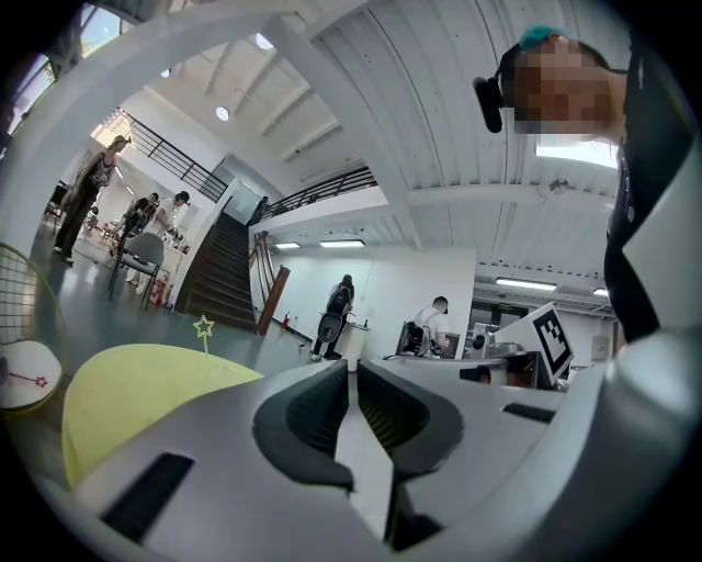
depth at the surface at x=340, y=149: 4.90 meters
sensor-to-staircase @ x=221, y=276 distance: 2.80 meters
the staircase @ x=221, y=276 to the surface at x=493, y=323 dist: 6.72 meters
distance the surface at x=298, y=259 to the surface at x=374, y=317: 3.09 meters
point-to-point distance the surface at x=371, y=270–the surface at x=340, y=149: 4.71 meters
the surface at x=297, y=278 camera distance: 4.54 meters
